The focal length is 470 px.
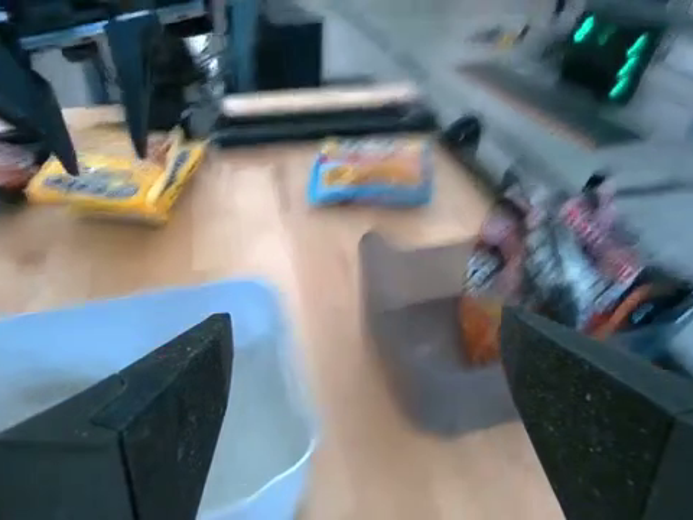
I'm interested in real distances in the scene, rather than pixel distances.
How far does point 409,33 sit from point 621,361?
178.72 inches

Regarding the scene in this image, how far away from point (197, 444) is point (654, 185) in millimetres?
2723

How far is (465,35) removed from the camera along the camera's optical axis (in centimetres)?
416.9

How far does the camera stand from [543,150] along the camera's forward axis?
2545 mm

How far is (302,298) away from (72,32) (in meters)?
0.256

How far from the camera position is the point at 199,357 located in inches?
3.24

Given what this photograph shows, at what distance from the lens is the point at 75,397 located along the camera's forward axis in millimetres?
65

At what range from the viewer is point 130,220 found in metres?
0.486

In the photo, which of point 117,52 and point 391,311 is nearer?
point 117,52

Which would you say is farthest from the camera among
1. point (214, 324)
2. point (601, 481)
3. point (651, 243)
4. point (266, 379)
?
point (651, 243)

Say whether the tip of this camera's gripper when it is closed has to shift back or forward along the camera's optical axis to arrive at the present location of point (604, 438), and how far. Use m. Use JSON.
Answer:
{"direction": "back", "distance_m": 0.035}

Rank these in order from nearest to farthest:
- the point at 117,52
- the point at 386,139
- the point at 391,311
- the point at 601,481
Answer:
the point at 601,481 < the point at 117,52 < the point at 391,311 < the point at 386,139

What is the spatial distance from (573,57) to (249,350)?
3600 mm

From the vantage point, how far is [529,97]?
10.305 feet

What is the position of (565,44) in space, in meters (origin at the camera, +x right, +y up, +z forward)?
(1.556, 1.542, 3.431)

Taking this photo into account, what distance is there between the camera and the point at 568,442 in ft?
0.275

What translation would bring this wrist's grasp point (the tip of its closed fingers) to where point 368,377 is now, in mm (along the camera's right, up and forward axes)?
(13, -69, 241)

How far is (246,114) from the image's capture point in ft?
2.210

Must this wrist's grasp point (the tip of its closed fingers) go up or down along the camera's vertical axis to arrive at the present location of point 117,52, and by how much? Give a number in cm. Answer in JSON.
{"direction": "up", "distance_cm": 14.0}

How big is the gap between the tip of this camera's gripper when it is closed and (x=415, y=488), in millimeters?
220

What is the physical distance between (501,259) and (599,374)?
0.276 m

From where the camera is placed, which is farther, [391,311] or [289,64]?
[289,64]

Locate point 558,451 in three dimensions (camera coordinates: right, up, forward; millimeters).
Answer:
(38, -35, 87)

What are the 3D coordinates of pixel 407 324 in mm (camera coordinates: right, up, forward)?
(50, -54, 397)

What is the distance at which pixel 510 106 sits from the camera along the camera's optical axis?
299.8 cm

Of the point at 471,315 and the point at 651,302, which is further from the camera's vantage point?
the point at 471,315

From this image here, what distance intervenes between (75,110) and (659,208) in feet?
7.641
